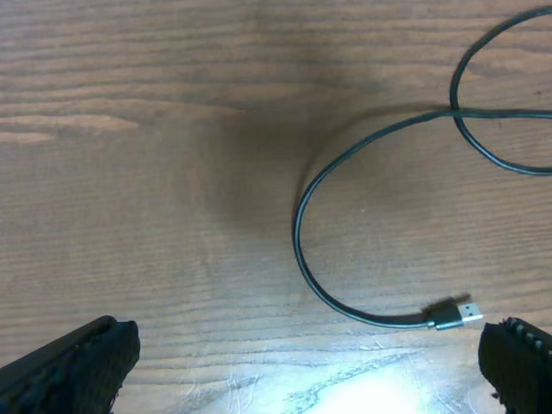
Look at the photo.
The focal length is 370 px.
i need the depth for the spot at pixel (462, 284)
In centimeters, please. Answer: 24.1
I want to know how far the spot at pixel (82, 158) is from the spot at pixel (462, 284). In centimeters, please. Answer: 28.0
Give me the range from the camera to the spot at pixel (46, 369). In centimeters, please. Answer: 7.1
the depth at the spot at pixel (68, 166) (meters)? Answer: 0.278
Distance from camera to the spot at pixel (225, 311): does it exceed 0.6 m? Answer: no
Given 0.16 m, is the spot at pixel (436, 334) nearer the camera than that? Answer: no
